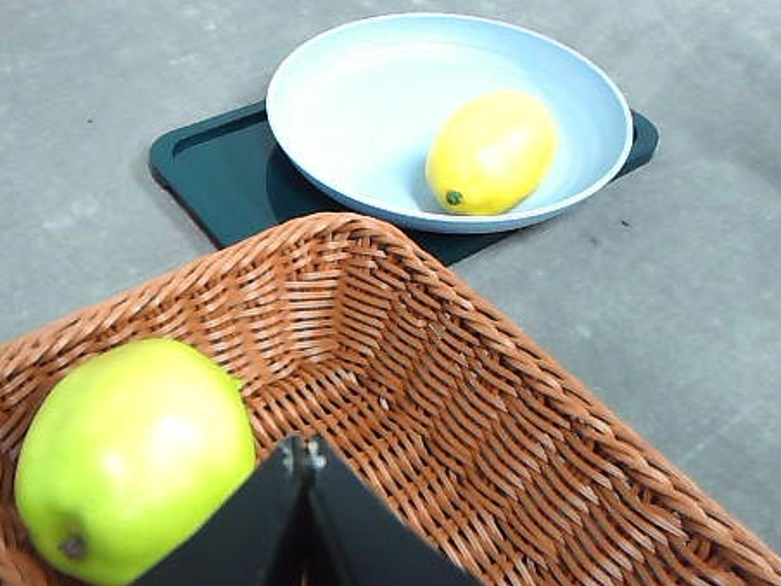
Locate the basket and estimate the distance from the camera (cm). (x=431, y=389), 31.1 cm
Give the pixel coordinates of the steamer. No steamer in view.
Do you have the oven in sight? No.
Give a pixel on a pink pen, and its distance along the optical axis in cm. Not in frame.
